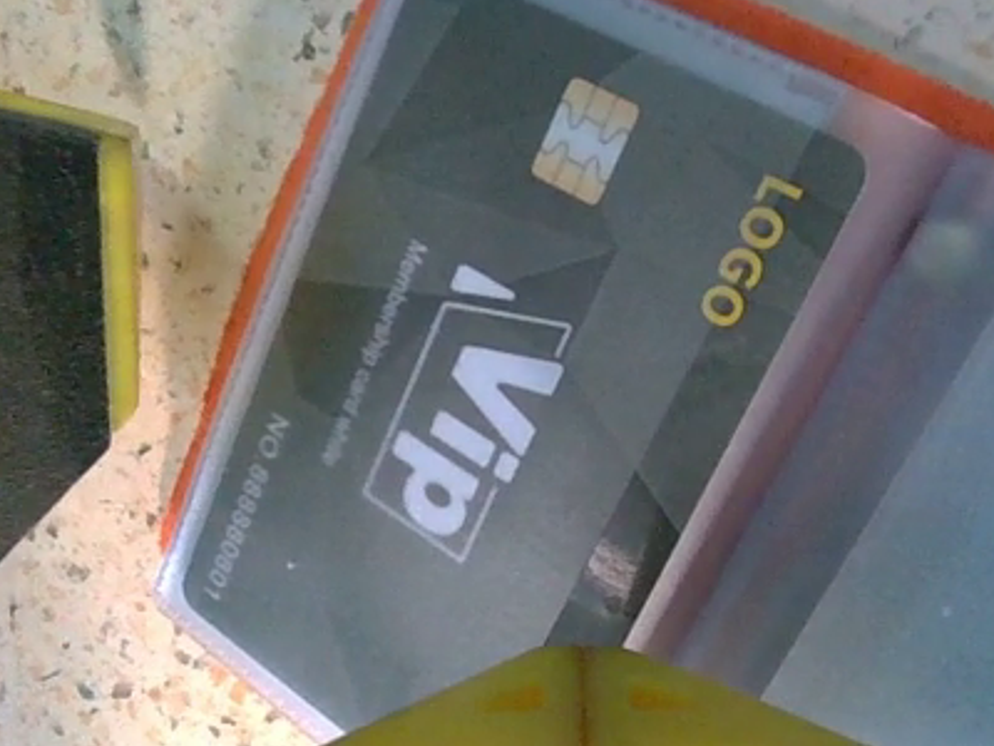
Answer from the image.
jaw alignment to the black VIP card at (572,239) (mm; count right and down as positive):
(-2, -34)
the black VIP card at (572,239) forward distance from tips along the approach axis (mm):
34
